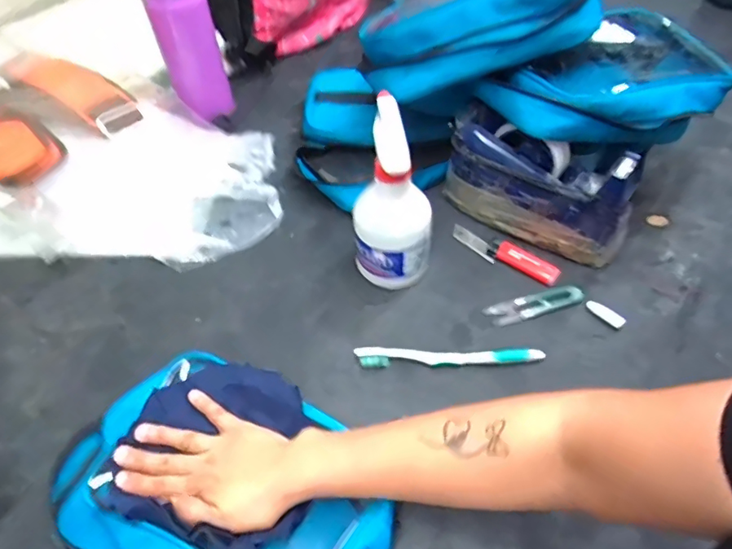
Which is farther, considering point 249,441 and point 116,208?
point 116,208

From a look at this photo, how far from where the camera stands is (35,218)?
1.904ft

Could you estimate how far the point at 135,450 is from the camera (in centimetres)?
43.8

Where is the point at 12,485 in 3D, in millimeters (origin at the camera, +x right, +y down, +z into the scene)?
(-309, 185, 447)

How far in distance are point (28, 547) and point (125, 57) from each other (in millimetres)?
658

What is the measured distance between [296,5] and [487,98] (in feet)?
1.318

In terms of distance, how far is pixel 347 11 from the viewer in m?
0.885

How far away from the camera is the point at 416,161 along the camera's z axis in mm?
711

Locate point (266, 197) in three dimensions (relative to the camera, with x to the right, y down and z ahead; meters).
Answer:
(-0.121, -0.094, 0.625)

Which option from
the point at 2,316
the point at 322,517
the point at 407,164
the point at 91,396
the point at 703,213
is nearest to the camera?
the point at 322,517

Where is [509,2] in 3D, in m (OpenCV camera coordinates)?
(0.144, -0.274, 0.512)

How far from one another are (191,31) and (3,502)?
0.566 metres

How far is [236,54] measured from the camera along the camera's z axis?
2.685 ft

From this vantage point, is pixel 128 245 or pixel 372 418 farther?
pixel 128 245

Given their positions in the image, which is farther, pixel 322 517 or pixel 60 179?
pixel 60 179

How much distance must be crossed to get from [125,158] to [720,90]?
671 mm

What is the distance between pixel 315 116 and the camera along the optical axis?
0.700 meters

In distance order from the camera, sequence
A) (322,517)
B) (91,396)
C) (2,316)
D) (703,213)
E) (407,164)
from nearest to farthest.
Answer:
(322,517) < (407,164) < (91,396) < (2,316) < (703,213)

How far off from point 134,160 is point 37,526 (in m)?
0.402

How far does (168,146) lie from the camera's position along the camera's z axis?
2.072 feet

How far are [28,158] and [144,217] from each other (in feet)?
0.469

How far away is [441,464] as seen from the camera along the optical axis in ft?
1.123

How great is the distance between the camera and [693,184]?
63.9 cm
